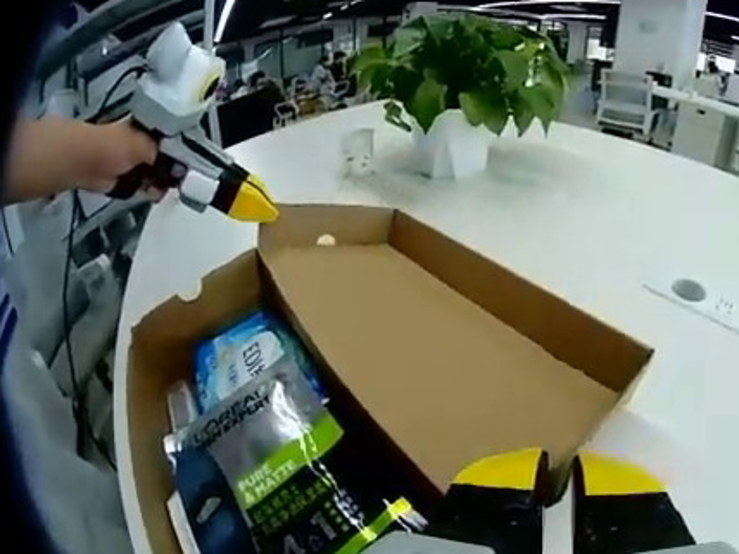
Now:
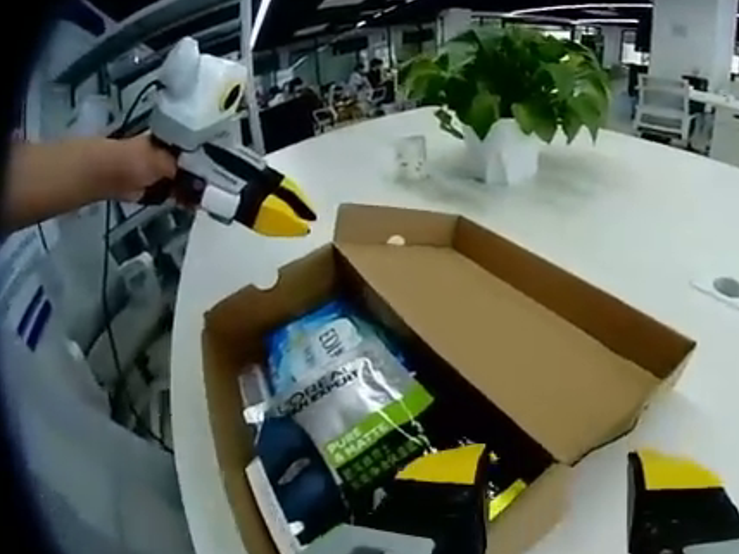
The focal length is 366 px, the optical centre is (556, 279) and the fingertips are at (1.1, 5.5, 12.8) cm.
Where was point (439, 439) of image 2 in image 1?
[348, 479]
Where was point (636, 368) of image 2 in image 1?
[587, 380]
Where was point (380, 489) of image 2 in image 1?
[290, 536]
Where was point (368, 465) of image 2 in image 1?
[278, 507]
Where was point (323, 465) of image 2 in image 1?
[235, 505]
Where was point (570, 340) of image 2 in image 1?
[513, 350]
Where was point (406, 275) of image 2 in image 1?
[332, 281]
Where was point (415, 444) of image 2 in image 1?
[323, 484]
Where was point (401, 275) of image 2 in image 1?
[325, 282]
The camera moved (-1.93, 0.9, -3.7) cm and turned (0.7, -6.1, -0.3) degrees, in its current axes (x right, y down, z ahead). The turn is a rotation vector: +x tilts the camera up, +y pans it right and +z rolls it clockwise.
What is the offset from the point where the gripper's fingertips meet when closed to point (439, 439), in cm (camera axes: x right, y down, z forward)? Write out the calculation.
In image 1: (348, 479)
Lens distortion: too large to triangulate
Depth: about 17.7 cm
Right of the camera: about -6.3 cm
Down from the camera: about 8.6 cm
Offset = (right, down, depth) - fingertips = (-6.3, 8.6, 17.7) - (1.1, 5.5, 12.8) = (-7.4, 3.1, 4.9) cm
Is that point where the fingertips would close? no
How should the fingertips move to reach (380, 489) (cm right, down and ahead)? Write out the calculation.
In image 1: (290, 536)
Lens distortion: too large to triangulate
Depth: about 14.7 cm
Right of the camera: about -8.9 cm
Down from the camera: about 10.6 cm
Offset = (right, down, depth) - fingertips = (-8.9, 10.6, 14.7) - (1.1, 5.5, 12.8) = (-10.0, 5.1, 1.9) cm
Is that point where the fingertips would close? no
